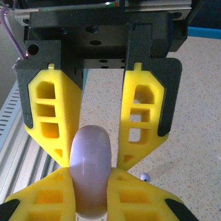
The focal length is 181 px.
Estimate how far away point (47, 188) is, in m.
0.07
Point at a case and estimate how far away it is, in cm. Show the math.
Location: (88, 172)
Edge pixels: (69, 171), (110, 171)
Size in the image = 110 − 69 = 41 px
Physical size ≈ 1.9 cm
Depth = focal length × physical size ÷ size in the image = 181 × 1.9 ÷ 41 = 8.4 cm
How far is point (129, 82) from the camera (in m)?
0.09
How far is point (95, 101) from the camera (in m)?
0.41
